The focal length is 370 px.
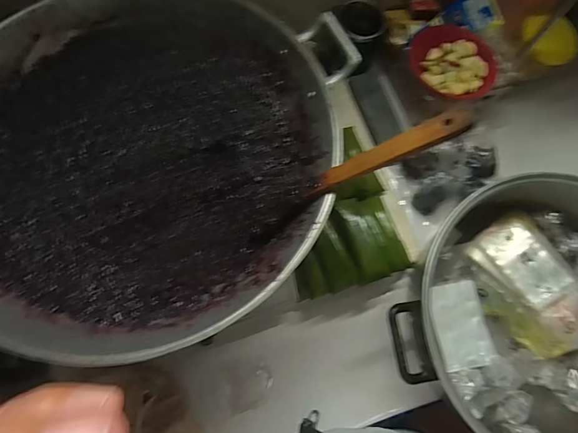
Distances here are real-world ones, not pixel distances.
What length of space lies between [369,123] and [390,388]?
0.438m

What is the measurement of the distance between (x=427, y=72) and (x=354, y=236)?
32.0 centimetres

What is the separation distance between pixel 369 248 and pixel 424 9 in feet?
1.445

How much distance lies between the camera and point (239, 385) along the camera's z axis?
553 mm

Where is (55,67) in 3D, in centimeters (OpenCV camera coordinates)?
(-29.4, -18.8, 46.9)

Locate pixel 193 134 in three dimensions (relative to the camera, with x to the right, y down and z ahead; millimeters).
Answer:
(-115, -99, 447)

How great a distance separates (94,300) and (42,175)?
0.523 ft

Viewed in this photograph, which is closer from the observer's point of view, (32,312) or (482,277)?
(32,312)

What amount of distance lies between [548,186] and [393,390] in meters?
0.464

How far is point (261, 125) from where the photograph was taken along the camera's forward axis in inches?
17.74

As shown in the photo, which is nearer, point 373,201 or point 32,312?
point 32,312

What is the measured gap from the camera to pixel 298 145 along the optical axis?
44.8 cm

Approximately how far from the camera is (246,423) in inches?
21.08

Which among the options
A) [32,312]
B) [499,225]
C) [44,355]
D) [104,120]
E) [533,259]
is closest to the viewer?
[44,355]

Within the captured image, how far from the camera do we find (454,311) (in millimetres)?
587

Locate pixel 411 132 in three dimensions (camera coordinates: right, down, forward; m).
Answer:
(0.105, -0.072, 0.320)

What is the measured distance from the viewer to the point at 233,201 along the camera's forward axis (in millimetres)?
430

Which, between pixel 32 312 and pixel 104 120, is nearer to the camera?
pixel 32 312

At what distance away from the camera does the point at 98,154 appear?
1.418 ft

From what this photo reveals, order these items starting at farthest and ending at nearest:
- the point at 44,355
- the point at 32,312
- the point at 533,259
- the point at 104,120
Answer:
the point at 533,259 > the point at 104,120 > the point at 32,312 > the point at 44,355

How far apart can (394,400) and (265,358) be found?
20.4 centimetres

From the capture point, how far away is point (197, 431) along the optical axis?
519 millimetres

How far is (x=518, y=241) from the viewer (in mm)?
585
